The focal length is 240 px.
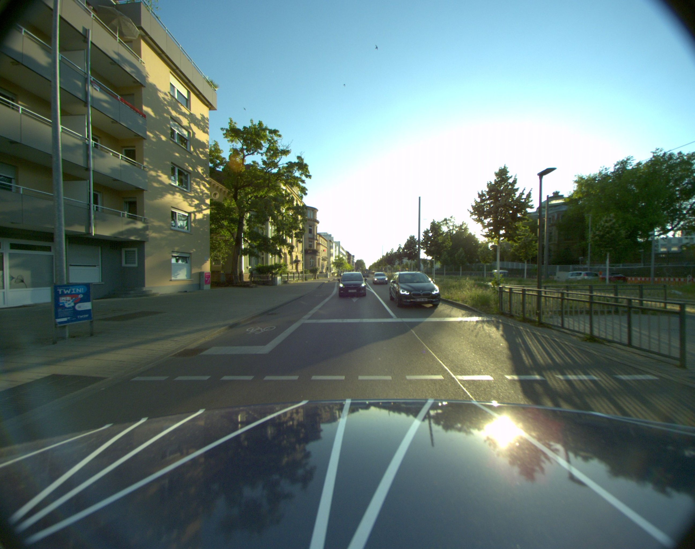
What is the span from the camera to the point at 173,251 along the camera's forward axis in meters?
15.2

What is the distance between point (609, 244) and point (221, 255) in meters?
35.9

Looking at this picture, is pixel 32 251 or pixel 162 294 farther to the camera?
pixel 162 294

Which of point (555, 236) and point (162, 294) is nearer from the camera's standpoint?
point (162, 294)

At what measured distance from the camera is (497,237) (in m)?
11.1

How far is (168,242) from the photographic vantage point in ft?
48.6

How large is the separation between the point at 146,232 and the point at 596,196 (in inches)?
2511

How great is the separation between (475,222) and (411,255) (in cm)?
1939

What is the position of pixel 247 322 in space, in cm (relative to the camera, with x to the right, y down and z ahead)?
(-342, 154, 823)

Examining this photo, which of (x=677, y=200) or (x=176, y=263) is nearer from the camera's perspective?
(x=176, y=263)

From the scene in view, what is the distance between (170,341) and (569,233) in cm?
8461

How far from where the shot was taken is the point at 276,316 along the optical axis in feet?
32.4

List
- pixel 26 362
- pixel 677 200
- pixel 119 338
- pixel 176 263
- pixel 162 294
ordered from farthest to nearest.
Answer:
pixel 677 200
pixel 176 263
pixel 162 294
pixel 119 338
pixel 26 362

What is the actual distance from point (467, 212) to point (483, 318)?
553 cm

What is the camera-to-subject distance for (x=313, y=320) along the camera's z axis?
8.75 meters

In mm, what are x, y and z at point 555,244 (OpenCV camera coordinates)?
(63917, -10274, 75421)

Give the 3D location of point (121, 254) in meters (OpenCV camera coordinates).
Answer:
(-12.39, -1.24, 13.31)

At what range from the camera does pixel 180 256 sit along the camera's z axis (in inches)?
629

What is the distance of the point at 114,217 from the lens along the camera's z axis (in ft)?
42.7

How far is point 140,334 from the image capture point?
6.52 metres

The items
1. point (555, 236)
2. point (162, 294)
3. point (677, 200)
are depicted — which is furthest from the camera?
point (555, 236)

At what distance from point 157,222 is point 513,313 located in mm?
17875

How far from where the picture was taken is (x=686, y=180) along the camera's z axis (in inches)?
1909
